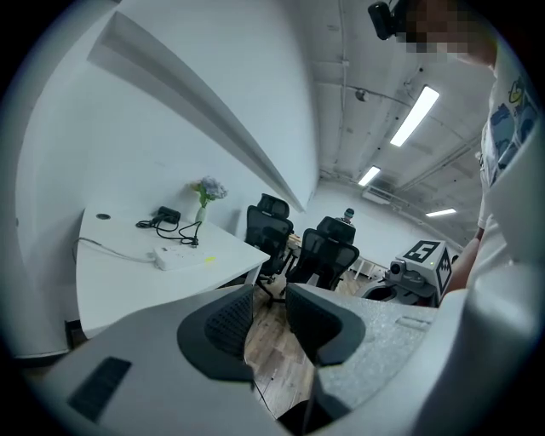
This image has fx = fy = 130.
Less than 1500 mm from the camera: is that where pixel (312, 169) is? No
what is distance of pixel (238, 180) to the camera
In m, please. Maybe 1.194 m.
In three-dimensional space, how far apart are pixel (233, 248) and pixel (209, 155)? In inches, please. It comes to 26.6 in.
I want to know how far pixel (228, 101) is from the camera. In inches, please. Around 23.5 in.
